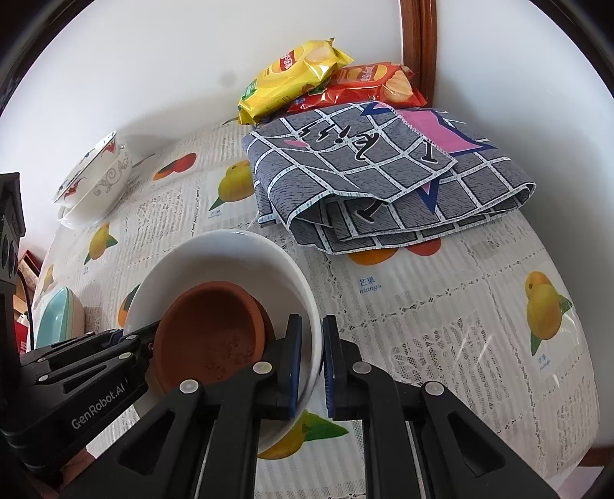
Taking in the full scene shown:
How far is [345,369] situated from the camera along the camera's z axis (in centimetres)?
7.7

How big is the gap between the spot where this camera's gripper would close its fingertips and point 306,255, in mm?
73

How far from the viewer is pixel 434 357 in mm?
134

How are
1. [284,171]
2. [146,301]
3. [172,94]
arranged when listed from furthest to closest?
[172,94]
[284,171]
[146,301]

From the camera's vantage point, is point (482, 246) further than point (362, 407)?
Yes

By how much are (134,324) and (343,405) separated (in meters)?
0.131

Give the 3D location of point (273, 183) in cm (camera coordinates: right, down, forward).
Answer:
(-2.6, -5.4, 15.6)

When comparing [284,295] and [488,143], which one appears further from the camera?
[488,143]

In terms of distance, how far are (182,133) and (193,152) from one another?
116 mm

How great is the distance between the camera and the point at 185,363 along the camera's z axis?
11.1 cm

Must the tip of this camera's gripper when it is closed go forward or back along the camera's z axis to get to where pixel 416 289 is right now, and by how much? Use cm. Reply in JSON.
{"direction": "forward", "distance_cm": 3.3}

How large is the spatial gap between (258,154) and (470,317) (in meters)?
0.217

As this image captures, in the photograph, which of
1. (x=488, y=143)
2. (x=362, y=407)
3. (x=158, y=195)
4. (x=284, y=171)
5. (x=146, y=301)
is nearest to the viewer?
(x=362, y=407)

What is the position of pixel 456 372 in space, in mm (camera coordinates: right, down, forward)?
(98, 75, 126)

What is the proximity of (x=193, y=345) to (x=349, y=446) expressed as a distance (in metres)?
0.114

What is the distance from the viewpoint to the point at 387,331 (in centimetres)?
15.0

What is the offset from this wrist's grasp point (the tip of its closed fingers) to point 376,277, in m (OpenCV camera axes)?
(0.047, -0.025, 0.042)

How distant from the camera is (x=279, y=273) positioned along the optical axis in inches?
4.68

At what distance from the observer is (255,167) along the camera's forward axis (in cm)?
18.7

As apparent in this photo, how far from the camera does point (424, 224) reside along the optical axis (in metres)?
0.170

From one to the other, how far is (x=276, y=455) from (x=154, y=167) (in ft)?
1.473

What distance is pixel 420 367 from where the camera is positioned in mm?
133

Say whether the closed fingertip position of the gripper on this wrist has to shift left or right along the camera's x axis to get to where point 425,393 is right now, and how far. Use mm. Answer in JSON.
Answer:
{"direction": "right", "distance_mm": 36}

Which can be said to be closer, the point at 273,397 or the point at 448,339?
the point at 273,397

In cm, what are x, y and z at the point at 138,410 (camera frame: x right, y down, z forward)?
(-9.7, 8.3, 8.5)

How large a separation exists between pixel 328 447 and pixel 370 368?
9.0 cm

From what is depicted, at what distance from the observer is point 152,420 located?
0.046 m
